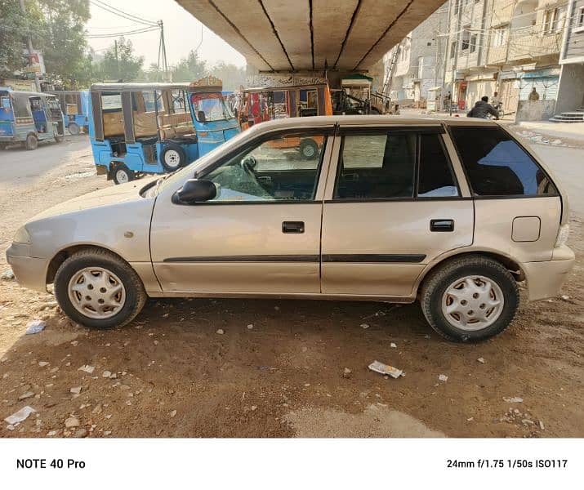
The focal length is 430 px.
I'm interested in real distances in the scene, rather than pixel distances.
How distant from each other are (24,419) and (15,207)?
22.6 ft

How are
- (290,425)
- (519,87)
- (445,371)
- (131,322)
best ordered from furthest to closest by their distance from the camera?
(519,87) → (131,322) → (445,371) → (290,425)

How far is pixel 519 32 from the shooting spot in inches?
1126

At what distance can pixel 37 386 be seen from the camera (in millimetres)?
2797

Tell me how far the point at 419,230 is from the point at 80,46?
37902 mm

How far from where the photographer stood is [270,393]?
2.73 m

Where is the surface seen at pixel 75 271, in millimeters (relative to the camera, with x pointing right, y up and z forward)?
(-1680, -206, 3301)

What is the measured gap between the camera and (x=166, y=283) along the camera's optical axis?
3328 millimetres

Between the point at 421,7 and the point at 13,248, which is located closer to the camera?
the point at 13,248

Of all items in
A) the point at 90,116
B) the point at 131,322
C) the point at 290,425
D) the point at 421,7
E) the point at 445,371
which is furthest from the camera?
the point at 90,116

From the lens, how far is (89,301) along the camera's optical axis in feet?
11.1

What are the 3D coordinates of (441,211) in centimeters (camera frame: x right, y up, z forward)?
(106, 24, 302)

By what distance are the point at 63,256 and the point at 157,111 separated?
6548 millimetres

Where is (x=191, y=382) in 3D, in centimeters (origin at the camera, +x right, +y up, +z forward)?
(-67, -92, 284)

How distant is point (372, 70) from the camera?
55.3ft

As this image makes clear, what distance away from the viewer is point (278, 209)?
10.2ft

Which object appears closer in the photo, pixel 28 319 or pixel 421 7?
pixel 28 319

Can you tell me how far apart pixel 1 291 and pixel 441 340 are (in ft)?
13.7

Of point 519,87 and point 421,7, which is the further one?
point 519,87

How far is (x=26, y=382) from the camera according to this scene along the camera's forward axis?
9.32ft

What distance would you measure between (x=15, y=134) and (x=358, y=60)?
14.2 metres

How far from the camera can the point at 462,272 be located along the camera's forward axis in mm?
3098

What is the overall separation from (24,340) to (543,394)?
3.76m
